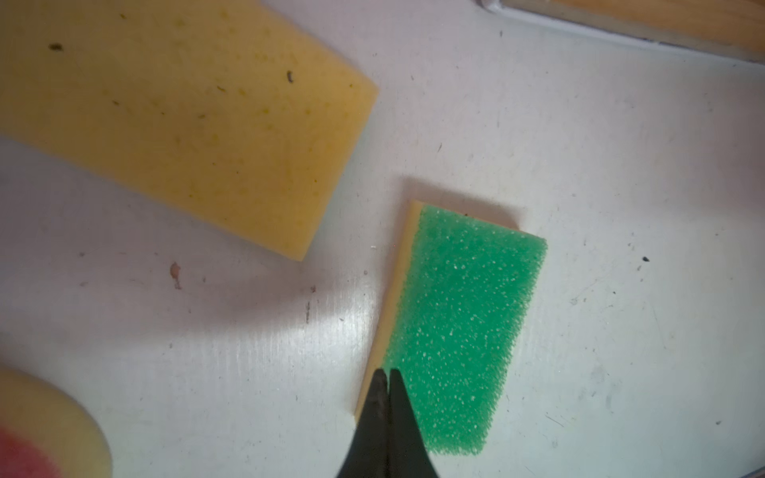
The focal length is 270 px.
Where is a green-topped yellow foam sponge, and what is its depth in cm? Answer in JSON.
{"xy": [468, 264], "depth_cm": 12.5}
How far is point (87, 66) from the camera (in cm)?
7.8
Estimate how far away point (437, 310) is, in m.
0.126
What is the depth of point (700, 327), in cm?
20.5
